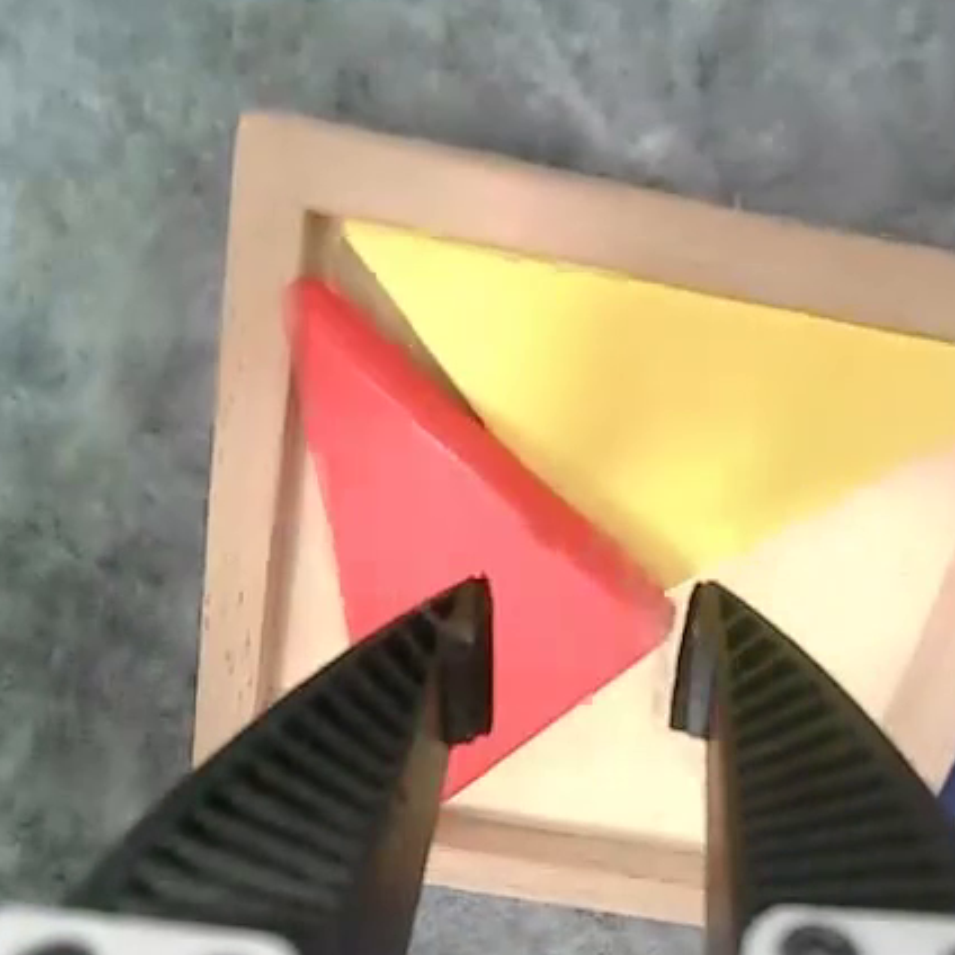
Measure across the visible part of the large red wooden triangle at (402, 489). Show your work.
Actual span ≈ 7.0 cm
Edges: (294, 342), (566, 712)
Span in the image = √((566 − 294)² + (712 − 342)²) = 459 px
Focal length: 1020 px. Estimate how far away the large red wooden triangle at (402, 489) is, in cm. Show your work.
Distance from the camera = focal length × actual span / span in the image = 1020 × 7.0 / 459 = 15.6 cm
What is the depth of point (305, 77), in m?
0.136
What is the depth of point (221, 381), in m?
0.148
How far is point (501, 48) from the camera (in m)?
0.133
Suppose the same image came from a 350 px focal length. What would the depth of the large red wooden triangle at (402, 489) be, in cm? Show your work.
Distance from the camera = focal length × actual span / span in the image = 350 × 7.0 / 459 = 5.3 cm
